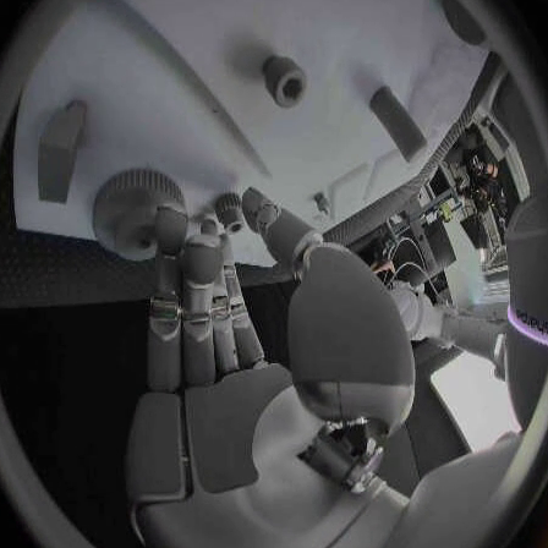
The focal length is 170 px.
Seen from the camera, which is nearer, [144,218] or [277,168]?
[144,218]

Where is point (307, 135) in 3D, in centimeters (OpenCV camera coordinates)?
(2.1, -6.9, 8.8)

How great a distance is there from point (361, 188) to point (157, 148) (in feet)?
0.76

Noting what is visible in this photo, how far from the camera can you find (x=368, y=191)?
224 millimetres

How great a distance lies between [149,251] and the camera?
0.292ft

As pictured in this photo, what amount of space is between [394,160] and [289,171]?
157 millimetres

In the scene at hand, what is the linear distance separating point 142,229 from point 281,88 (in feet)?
0.29

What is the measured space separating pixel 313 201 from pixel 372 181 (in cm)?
9.8

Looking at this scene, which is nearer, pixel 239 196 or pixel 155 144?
pixel 155 144

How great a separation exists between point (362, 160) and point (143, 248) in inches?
7.92

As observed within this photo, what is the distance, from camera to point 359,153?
12.8cm

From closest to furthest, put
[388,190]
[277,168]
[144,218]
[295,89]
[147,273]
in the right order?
[295,89] → [144,218] → [277,168] → [147,273] → [388,190]

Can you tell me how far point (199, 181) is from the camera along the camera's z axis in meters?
0.09

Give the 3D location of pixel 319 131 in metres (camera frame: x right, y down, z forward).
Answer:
(0.030, -0.072, 0.087)

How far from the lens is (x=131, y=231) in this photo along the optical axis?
70 millimetres

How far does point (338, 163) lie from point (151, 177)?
14.5cm

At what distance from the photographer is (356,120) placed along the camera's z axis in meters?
0.09

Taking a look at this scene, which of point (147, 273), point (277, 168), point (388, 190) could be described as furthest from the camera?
point (388, 190)

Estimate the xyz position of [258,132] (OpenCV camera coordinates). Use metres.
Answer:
(-0.007, -0.056, 0.071)

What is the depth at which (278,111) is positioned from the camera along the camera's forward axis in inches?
2.57

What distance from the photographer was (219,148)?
0.08 metres

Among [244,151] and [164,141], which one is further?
[244,151]

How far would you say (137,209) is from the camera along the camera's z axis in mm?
65
